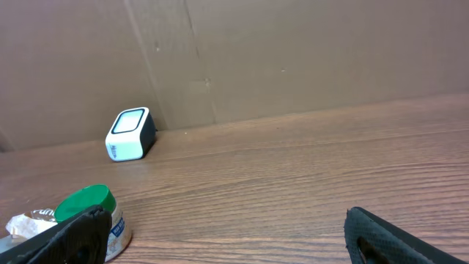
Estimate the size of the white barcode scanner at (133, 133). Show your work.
Actual span ≈ 11.8 cm
Opposite edges: (105, 138), (155, 130)
Apparent span = √((155 − 105)² + (138 − 130)²) = 51 px
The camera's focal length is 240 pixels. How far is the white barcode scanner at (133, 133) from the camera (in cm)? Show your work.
Depth = focal length × actual span ÷ apparent span = 240 × 11.8 ÷ 51 = 55.5 cm
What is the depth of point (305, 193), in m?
0.348
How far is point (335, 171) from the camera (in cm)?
37.9
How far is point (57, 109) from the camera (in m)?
0.720
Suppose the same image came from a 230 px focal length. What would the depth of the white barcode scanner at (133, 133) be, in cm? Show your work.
Depth = focal length × actual span ÷ apparent span = 230 × 11.8 ÷ 51 = 53.2 cm
